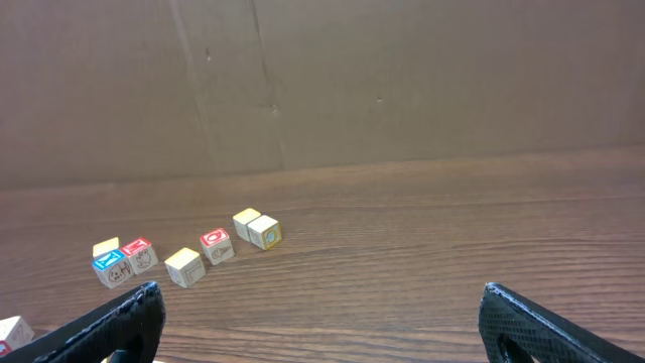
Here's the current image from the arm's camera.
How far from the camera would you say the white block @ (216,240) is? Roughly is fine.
about 41 cm
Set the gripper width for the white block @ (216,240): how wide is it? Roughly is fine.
about 3 cm
